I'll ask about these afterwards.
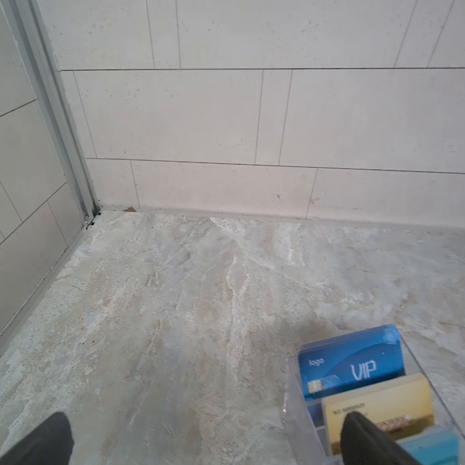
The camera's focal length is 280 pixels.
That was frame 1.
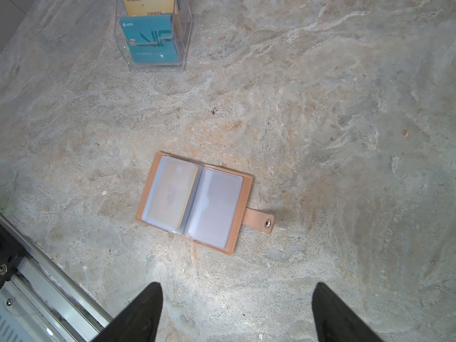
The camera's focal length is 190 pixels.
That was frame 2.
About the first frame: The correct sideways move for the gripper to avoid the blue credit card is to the left.
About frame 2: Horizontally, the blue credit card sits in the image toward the left.
